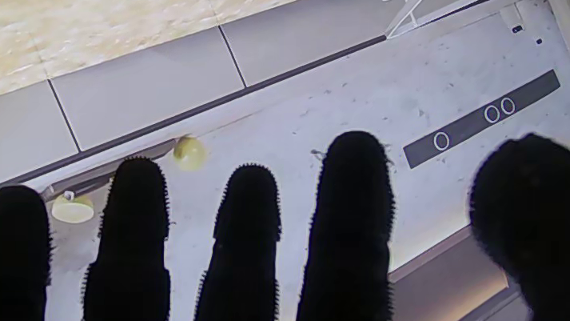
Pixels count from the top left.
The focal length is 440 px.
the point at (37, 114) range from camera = 0.452 m
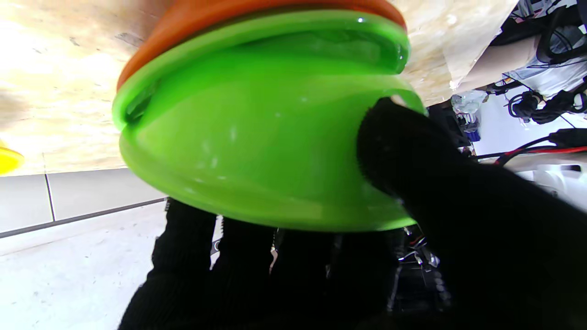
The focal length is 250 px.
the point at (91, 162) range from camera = 0.455 m
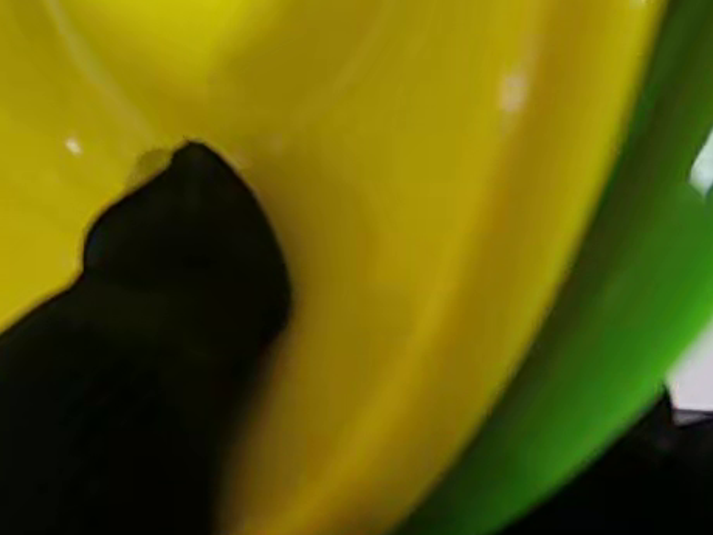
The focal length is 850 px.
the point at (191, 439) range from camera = 0.073 m
